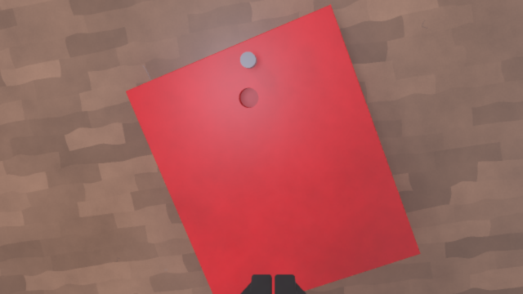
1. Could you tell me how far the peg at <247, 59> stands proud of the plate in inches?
0.4 inches
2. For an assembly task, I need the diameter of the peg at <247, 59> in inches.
0.5 inches
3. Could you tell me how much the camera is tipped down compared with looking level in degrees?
80°
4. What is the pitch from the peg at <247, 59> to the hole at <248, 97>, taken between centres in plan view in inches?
1.1 inches
